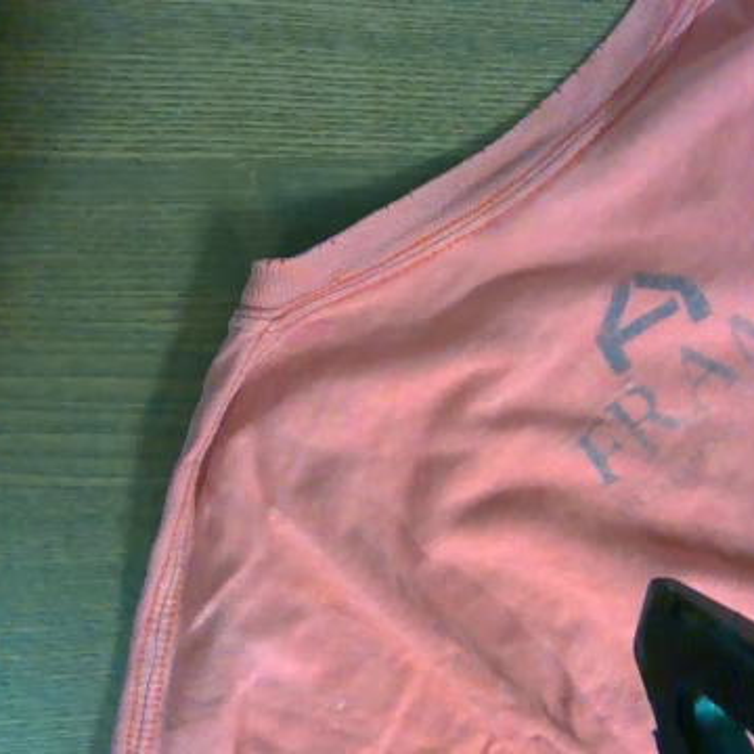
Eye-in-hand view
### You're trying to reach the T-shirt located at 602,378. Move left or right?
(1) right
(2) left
(1)

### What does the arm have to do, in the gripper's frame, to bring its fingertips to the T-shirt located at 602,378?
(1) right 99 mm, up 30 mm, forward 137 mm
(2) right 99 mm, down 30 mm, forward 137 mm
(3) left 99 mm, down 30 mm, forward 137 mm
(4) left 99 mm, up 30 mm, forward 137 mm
(2)

